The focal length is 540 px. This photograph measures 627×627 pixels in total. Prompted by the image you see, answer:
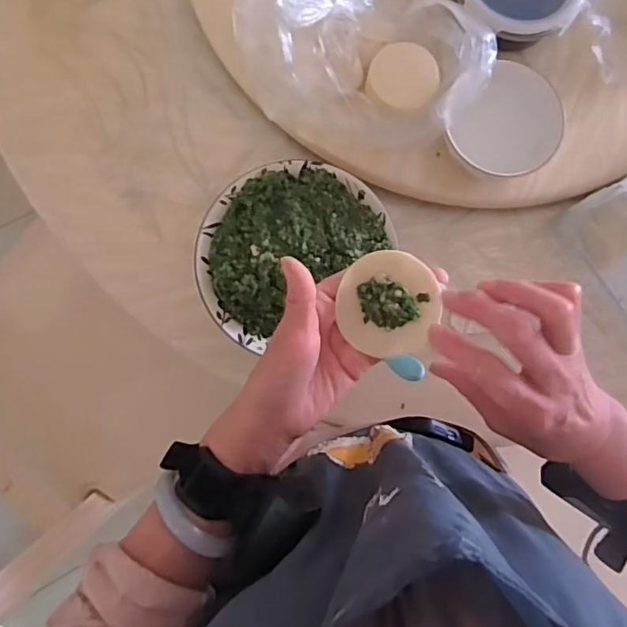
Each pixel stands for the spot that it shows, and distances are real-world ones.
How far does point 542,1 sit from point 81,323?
84.7 centimetres

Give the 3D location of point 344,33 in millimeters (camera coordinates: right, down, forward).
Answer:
(33, -290, 533)

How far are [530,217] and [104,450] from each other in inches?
29.84

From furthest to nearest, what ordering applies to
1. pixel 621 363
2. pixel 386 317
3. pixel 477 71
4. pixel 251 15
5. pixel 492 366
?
pixel 621 363 → pixel 251 15 → pixel 477 71 → pixel 386 317 → pixel 492 366

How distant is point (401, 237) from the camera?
650mm

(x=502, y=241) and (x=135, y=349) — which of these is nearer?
(x=502, y=241)

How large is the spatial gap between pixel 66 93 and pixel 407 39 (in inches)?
15.78

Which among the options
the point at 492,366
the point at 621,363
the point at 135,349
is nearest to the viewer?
the point at 492,366

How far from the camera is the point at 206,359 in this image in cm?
63.0

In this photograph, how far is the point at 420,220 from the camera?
0.647 m

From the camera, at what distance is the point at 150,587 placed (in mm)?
366

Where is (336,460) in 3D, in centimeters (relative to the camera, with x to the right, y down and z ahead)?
(2.1, 11.7, 45.5)

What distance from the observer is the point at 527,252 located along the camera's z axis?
0.623 meters

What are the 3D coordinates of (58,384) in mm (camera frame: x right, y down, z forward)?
(-409, 109, 942)

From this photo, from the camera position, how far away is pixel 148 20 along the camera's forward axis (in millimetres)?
662

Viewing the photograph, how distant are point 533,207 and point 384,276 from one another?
34.3 cm

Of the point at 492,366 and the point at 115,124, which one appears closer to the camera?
the point at 492,366

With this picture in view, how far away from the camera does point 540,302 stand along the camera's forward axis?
29.4 cm

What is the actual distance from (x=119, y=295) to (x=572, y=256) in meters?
0.528

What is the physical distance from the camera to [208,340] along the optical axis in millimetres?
625

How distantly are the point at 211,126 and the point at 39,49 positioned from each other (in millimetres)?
223

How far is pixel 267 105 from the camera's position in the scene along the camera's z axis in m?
0.593

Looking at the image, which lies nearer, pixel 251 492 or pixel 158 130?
pixel 251 492
